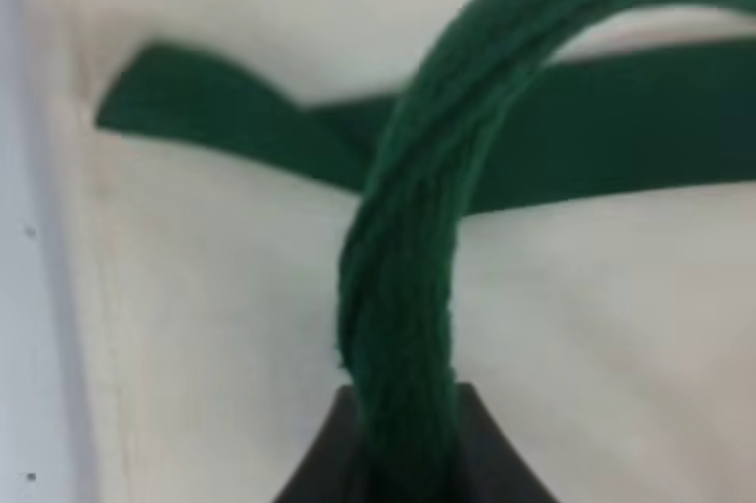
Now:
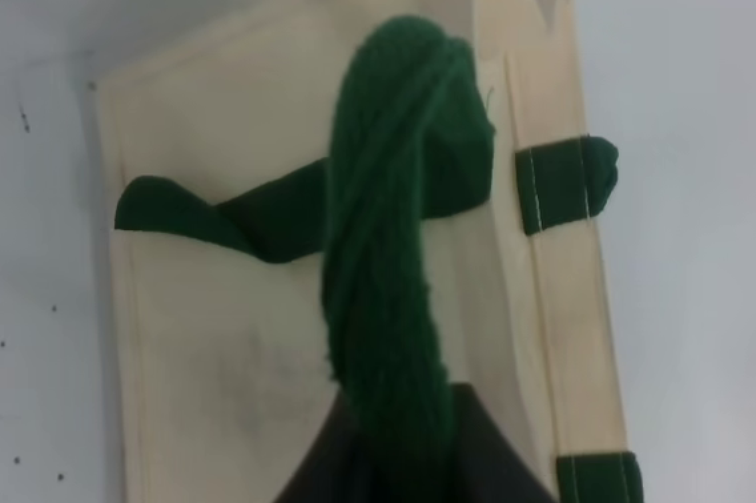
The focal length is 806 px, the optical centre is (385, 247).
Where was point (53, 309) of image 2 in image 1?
[36, 225]
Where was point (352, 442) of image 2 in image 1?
on the gripper
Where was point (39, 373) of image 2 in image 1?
[7, 324]
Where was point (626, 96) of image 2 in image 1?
out of view
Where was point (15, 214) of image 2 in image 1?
out of view
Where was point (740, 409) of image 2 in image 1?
out of view
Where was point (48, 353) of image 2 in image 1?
[23, 296]
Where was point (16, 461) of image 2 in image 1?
out of view
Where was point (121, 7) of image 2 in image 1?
out of view
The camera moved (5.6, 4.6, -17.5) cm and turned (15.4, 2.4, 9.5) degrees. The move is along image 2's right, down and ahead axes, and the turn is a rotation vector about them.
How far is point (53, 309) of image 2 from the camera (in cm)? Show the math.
Same point in image 1: (36, 225)
Lens distortion: small
Without the rotation = (36, 225) rotated by (-15.4, -2.4, -9.5) degrees = (0, 512)
Shift in y = 512 - 309 = 203 px
Pixels from centre = 512 - 247 = 265 px
Depth = (focal length · move down - pixels from centre · move ahead) / shift = (806 · 4.6 - 265 · (-17.5)) / 203 = (3707.6 - (-4637.5)) / 203 = 8345.1 / 203 = 41.1 cm
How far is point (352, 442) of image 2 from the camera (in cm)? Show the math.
Same point in image 1: it moves with the camera, so can't triangulate
Depth ≈ 10.0 cm
